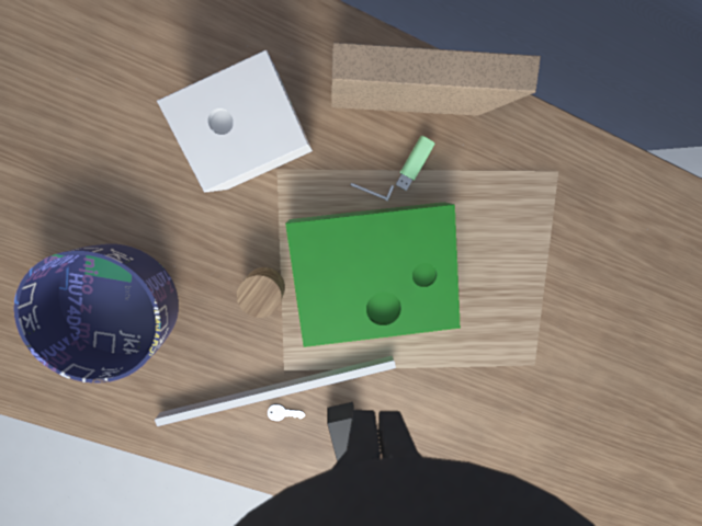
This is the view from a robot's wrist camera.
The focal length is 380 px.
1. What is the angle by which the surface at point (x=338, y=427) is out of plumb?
89°
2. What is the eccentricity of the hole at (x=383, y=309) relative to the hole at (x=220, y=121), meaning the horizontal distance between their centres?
0.212 metres
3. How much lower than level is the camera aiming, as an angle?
77°
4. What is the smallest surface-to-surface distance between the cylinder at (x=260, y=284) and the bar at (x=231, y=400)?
0.088 metres
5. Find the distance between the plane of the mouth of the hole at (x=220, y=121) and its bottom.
0.008 metres
